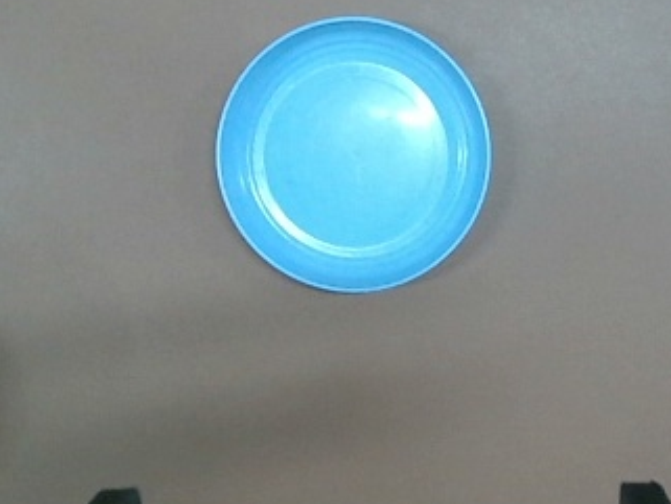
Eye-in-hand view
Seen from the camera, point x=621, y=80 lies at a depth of 57.0 cm.
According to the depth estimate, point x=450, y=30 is 58.1 cm from the camera.
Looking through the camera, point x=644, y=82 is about 56.8 cm away.
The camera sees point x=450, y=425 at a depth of 61.6 cm.
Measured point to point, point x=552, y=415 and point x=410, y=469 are 11.6 cm apart.
